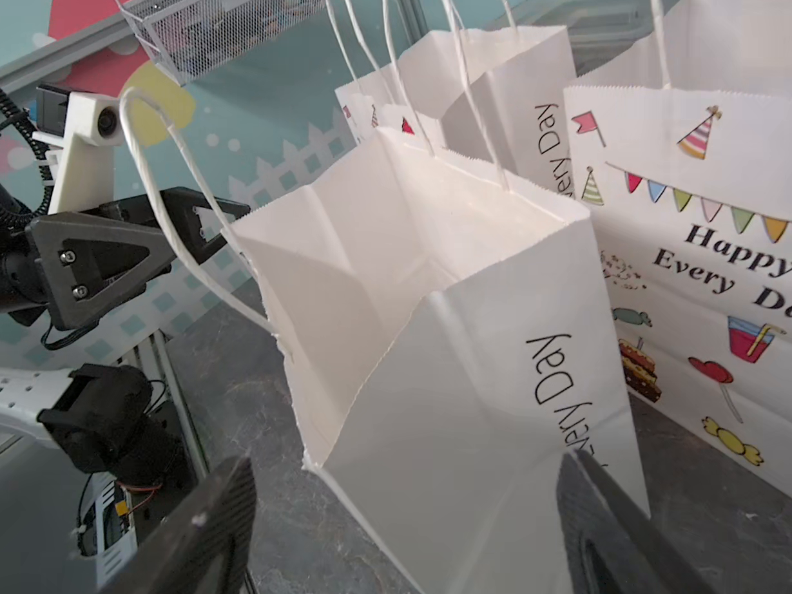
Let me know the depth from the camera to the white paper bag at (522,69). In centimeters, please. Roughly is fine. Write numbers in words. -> thirty-five centimetres
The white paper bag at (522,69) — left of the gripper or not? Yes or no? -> no
